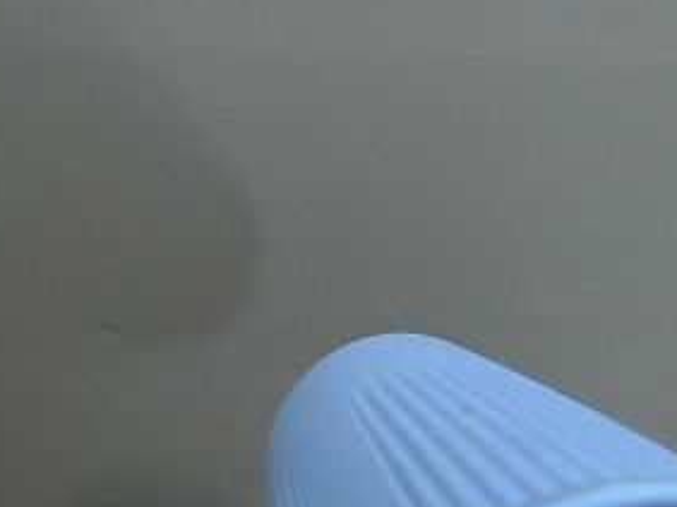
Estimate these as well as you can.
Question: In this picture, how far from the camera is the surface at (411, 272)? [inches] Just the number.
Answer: 12.5

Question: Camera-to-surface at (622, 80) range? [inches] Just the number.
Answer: 12.5

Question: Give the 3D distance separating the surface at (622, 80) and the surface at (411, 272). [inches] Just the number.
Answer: 3.1

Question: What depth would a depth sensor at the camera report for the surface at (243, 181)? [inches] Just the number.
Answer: 12.0

